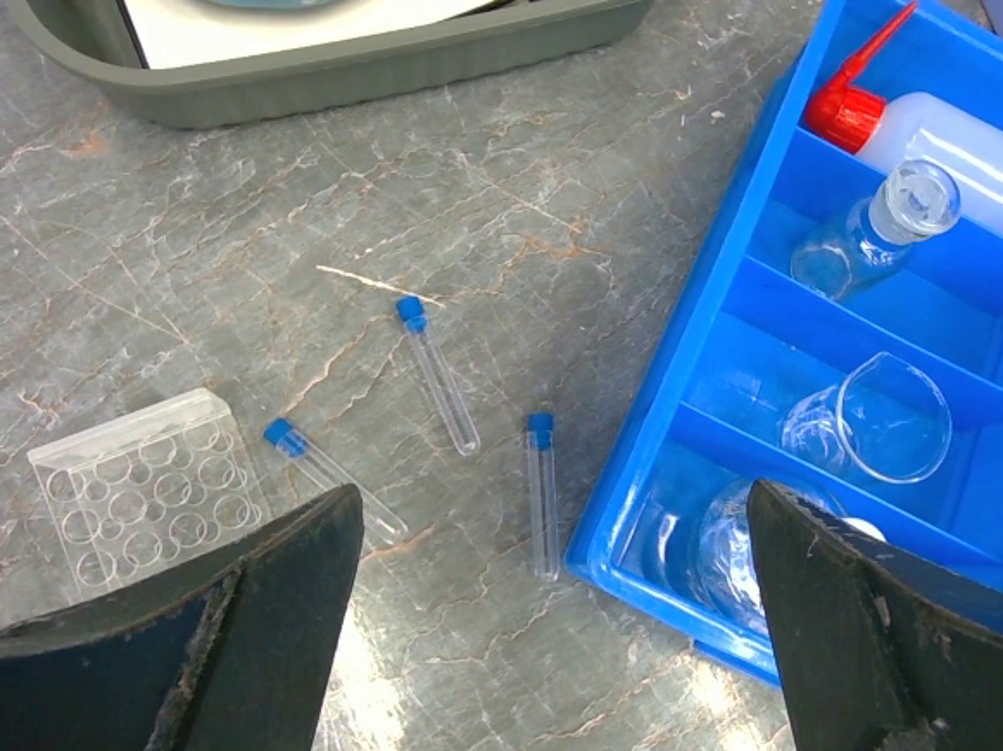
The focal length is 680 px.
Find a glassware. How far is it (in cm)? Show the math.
Position in the image: (865, 246)
Opposite edges: (855, 205), (902, 265)
Size in pixels = √((902 - 855)² + (265 - 205)²) = 76 px
Physical size ≈ 3.9 cm
Depth = focal length × physical size / size in pixels = 680 × 3.9 / 76 = 34.9 cm
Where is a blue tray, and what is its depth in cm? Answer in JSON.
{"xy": [995, 318], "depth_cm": 40.8}
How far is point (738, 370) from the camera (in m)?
0.374
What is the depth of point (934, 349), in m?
0.399
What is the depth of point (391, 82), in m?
0.361
